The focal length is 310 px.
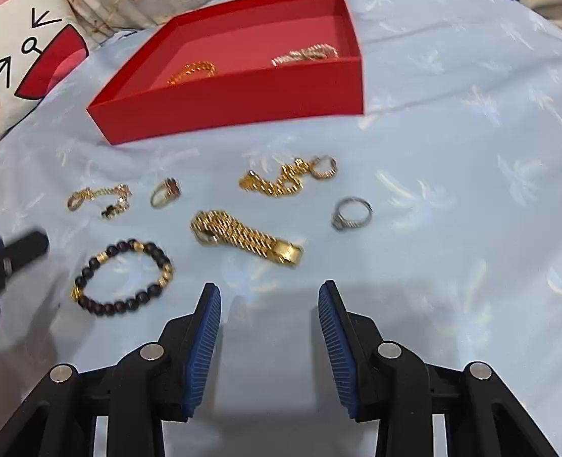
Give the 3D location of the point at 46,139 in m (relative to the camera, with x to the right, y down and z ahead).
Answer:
(-0.326, -0.120, 0.334)

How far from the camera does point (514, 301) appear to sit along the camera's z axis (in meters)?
0.121

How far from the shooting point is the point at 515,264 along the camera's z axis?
0.132 m

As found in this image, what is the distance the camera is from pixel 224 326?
0.146 m

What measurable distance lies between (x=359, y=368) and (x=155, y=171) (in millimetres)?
211

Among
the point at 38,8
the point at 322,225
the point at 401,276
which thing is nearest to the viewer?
the point at 401,276

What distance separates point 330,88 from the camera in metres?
0.205

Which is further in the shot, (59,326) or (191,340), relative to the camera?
(59,326)

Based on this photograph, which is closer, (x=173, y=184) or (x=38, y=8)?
(x=173, y=184)

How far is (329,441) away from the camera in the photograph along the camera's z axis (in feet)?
0.348

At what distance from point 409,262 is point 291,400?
0.285 ft

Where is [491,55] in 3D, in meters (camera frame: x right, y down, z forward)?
(0.241, -0.190, 0.253)

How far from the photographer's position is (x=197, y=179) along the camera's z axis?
21.4 centimetres

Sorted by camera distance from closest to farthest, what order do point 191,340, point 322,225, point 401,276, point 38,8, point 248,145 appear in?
point 191,340 → point 401,276 → point 322,225 → point 248,145 → point 38,8

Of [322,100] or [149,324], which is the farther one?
[322,100]

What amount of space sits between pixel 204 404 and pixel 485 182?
0.200 m

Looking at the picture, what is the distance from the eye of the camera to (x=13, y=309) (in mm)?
173

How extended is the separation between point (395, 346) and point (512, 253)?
11.0 centimetres

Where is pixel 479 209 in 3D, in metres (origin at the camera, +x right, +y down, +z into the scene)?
(0.116, -0.010, 0.156)

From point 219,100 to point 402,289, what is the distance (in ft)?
0.602

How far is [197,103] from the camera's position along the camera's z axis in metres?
0.225

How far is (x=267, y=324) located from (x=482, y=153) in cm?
17.8

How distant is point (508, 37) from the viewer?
0.263m
